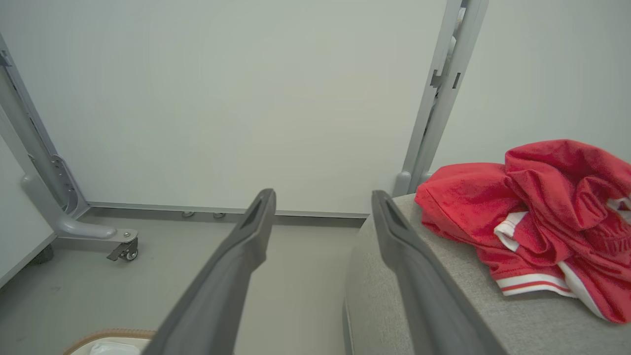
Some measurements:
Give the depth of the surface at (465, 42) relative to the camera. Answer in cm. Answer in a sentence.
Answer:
The surface at (465, 42) sits about 51.6 centimeters away.
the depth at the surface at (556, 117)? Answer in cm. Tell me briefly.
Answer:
59.4 centimeters.
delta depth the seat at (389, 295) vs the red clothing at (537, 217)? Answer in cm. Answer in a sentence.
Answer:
The seat at (389, 295) sits 6.6 centimeters further back.
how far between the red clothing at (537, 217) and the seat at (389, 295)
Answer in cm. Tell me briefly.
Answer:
Straight line: 17.6 centimeters.
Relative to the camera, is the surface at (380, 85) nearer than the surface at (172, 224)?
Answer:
Yes
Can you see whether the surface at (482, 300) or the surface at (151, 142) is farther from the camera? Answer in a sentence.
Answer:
The surface at (151, 142) is further away.
